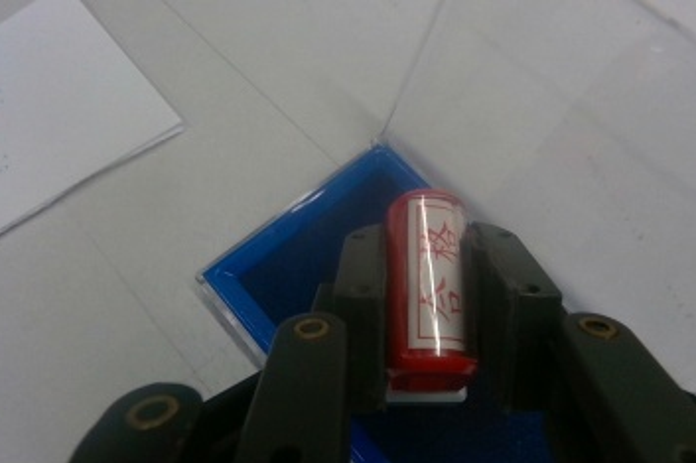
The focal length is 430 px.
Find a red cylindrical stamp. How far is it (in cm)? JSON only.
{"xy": [432, 365], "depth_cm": 8.5}
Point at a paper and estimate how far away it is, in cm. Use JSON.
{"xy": [69, 109], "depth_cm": 18.2}
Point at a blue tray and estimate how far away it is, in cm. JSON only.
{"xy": [263, 280], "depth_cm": 14.4}
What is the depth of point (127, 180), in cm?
17.2
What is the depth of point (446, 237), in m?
0.10
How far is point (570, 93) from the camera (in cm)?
20.5
